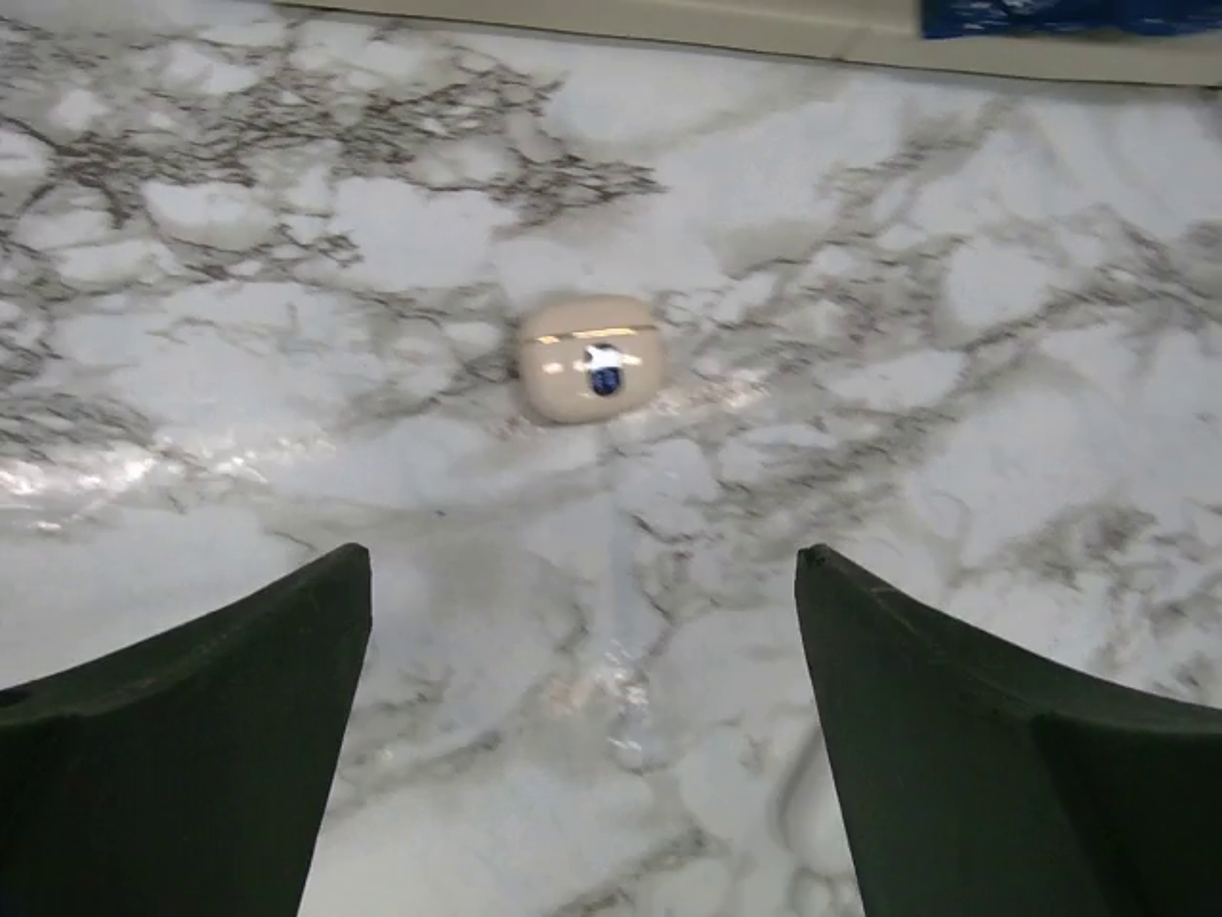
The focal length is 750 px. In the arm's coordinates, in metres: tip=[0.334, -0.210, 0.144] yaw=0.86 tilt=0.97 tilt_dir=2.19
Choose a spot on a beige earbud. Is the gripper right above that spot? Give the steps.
Beige earbud: pixel (592, 358)
Going straight down, the gripper lands at: (480, 538)
Offset right in the picture ~ 0.035 m
Offset up in the picture ~ 0.064 m
Picture right, in the arm's axes = (cos(yaw), sin(yaw)) = (cos(0.86), sin(0.86)) = (0.652, 0.758)
Picture up, in the arm's axes = (-sin(yaw), cos(yaw)) = (-0.758, 0.652)
Move = offset right * picture right + offset up * picture up = 0.035 * (0.652, 0.758) + 0.064 * (-0.758, 0.652) = (-0.026, 0.068) m
Goal = tip + move = (0.334, -0.210) + (-0.026, 0.068) = (0.308, -0.142) m
Distance to move = sqrt((-0.026)**2 + 0.068**2) = 0.073 m
Lined up (within 0.02 m)? 0.073 >= 0.02, so no
